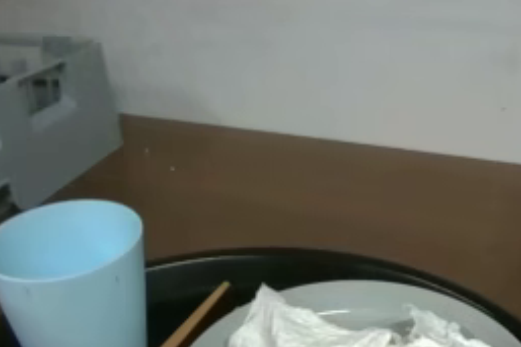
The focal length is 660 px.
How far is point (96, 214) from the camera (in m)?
0.355
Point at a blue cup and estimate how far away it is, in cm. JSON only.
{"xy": [59, 256], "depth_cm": 35.5}
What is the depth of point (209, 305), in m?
0.412
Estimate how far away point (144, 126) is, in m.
0.707
